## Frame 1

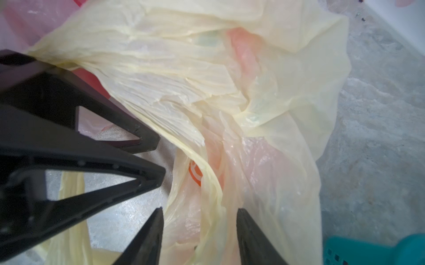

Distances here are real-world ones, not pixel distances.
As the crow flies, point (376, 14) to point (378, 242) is 15 inches.
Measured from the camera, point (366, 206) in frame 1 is 9 inches away.
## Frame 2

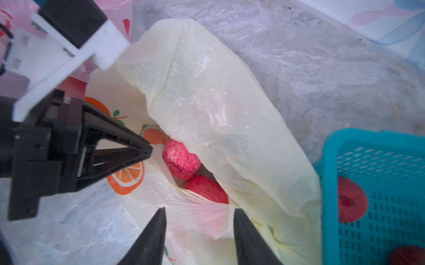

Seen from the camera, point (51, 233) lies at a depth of 9 inches.
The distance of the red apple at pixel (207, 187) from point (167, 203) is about 2 inches.
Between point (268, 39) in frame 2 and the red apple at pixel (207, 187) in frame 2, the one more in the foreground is the red apple at pixel (207, 187) in frame 2.
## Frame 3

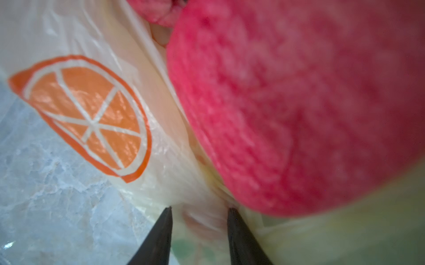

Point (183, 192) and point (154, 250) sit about 2 inches from each other.
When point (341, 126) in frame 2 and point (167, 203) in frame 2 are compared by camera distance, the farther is point (341, 126) in frame 2.
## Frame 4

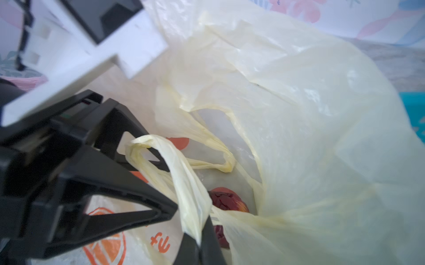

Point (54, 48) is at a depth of 3 inches.
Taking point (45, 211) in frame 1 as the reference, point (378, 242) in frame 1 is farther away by 5 inches.
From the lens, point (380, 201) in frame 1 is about 9 inches away.
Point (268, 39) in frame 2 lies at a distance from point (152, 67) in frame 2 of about 12 inches.
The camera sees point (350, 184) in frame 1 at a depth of 9 inches.
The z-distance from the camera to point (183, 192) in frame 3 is 4 inches.
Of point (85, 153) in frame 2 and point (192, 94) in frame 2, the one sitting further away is point (192, 94) in frame 2.
